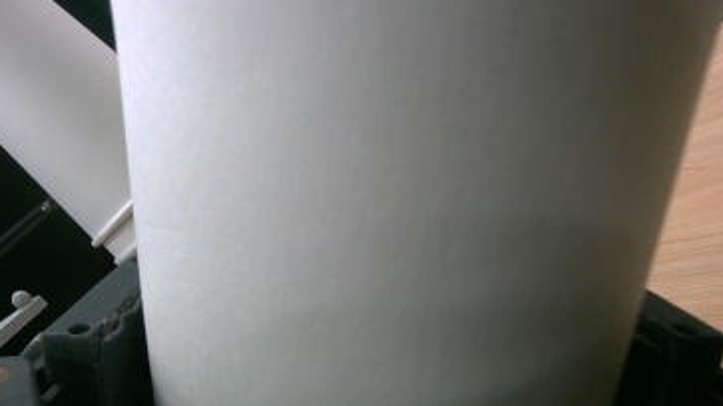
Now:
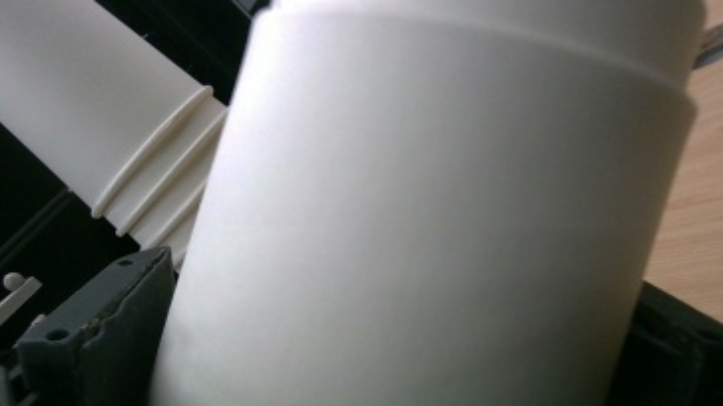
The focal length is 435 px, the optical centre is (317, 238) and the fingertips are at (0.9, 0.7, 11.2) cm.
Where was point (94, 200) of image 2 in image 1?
[96, 230]
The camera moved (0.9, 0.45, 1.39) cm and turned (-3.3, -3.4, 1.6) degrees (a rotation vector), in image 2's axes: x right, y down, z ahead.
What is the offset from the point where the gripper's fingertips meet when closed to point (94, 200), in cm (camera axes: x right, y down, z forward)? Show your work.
Match in image 1: (96, 230)
Lens distortion: small
Corrected for the turn = (96, 230) rotated by (3.3, 3.4, -1.6) degrees = (127, 211)
Parallax in x = 127 - 94 = 33 px
Pixels from centre = 127 - 317 = -190 px
Depth = (focal length × move right - pixels from centre × move ahead) / parallax = (435 × 0.9 - (-190) × 1.39) / 33 = (391.5 - (-264.1)) / 33 = 655.6 / 33 = 19.9 cm
Right of the camera = (x - centre x) × depth / focal length = (94 - 317) × 19.9 / 435 = -10.2 cm
Down from the camera = (y - centre y) × depth / focal length = (200 - 238) × 19.9 / 435 = -1.7 cm
From the fingertips = (right, down, depth) - fingertips = (-10.2, -1.7, 19.9) - (0.9, 0.7, 11.2) = (-11.1, -2.4, 8.7) cm
Is that point where the fingertips would close? no
